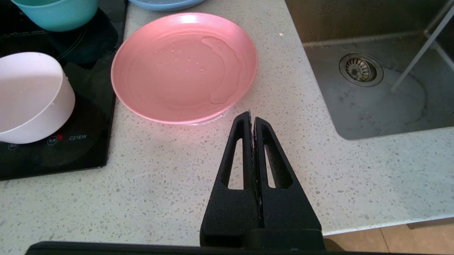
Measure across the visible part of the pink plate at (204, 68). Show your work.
Actual span ≈ 19.0 cm
Edge pixels: (111, 68), (257, 68)
Span in pixels = 257 - 111 = 146 px
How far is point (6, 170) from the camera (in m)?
0.288
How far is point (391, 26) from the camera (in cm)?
66.4
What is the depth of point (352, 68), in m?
0.621
